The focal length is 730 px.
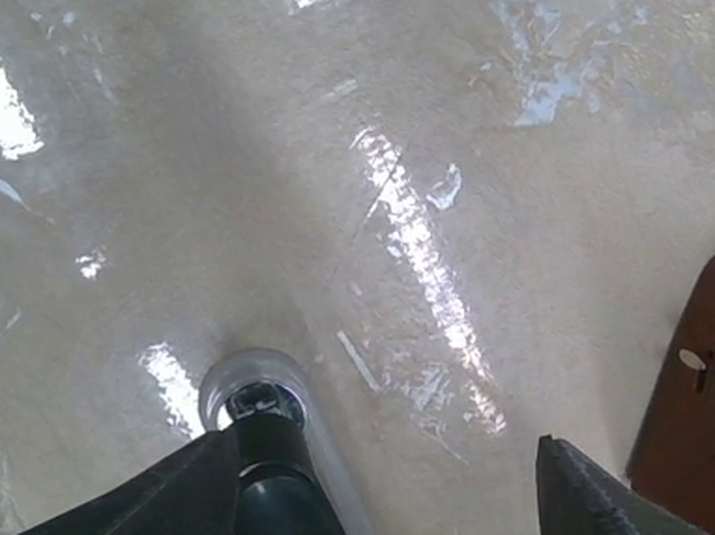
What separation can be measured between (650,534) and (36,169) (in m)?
0.191

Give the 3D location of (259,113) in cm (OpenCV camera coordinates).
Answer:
(-2.8, -4.5, 22.3)

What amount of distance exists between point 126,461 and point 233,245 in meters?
0.080

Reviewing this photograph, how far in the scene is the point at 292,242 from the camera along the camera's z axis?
9.23 inches

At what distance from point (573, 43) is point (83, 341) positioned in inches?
7.09

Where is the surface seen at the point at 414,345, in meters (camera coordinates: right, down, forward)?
(0.020, 0.027, 0.250)

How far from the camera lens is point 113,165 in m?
0.220

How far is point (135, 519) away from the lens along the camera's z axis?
0.315 ft

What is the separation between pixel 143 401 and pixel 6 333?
0.044m

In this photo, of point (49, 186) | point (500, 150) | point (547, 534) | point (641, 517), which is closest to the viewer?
point (641, 517)

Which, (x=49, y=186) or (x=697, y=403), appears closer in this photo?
(x=49, y=186)

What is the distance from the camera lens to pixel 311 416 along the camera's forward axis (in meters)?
0.244

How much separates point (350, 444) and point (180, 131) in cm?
11.8

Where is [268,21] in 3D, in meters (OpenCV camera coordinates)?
(-0.025, -0.070, 0.218)

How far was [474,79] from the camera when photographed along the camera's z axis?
23.2 cm

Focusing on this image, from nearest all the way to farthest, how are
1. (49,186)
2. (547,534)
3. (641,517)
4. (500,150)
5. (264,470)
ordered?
(641,517) → (547,534) → (264,470) → (49,186) → (500,150)

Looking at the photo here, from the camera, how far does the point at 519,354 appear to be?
259 millimetres

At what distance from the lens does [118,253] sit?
0.226m

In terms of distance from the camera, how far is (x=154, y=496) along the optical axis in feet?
0.343

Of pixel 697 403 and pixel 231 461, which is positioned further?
pixel 697 403

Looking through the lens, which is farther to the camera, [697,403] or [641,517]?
[697,403]

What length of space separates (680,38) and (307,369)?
0.547ft

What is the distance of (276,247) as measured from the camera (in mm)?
234
